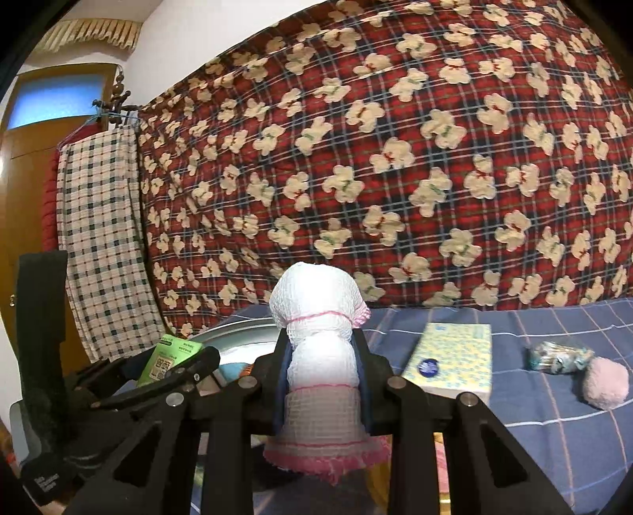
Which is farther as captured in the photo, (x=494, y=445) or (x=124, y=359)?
(x=124, y=359)

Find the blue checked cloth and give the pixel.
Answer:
[554,412]

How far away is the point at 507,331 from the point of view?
303 millimetres

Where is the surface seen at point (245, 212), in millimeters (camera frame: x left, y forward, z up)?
(173, 537, 140)

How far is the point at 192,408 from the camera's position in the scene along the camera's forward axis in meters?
0.067

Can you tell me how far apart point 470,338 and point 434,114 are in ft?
1.151

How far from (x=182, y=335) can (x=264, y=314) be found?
1.588 ft

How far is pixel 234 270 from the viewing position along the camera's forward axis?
66.3cm

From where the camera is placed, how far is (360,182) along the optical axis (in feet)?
1.329

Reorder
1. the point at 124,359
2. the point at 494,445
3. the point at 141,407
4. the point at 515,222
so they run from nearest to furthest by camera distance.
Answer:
the point at 494,445
the point at 141,407
the point at 124,359
the point at 515,222

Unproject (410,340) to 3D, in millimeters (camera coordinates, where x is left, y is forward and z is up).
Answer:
(-143, 355, -107)

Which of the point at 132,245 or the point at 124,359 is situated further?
the point at 132,245

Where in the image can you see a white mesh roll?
(320,357)

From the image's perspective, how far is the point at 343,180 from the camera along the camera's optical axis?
16.46 inches

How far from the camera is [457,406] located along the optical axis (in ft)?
0.208

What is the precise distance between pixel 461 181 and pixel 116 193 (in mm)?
1067

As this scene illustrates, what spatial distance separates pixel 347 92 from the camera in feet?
1.230

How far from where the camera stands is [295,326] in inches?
4.19

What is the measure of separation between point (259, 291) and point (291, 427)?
591 millimetres
